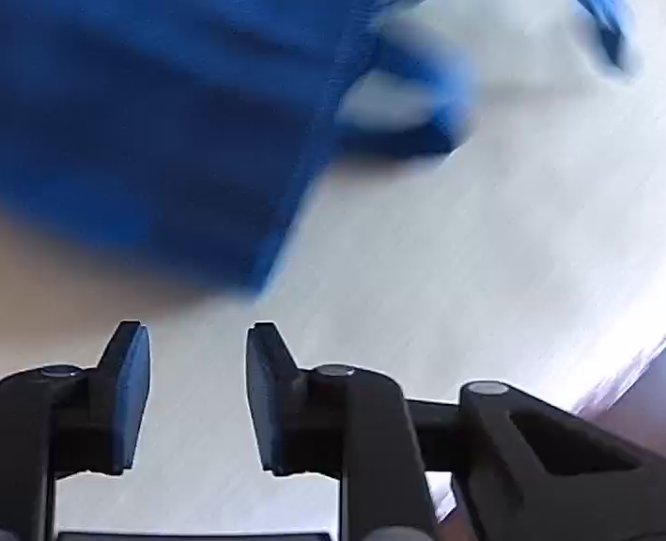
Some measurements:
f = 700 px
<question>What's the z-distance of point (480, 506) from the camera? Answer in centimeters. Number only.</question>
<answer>8</answer>
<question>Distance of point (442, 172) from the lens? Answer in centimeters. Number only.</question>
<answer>29</answer>
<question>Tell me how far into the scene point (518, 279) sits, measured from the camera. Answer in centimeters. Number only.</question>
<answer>27</answer>
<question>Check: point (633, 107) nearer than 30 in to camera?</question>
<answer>yes</answer>
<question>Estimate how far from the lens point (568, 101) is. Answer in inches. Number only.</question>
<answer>13</answer>
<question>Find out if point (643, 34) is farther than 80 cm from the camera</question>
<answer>no</answer>
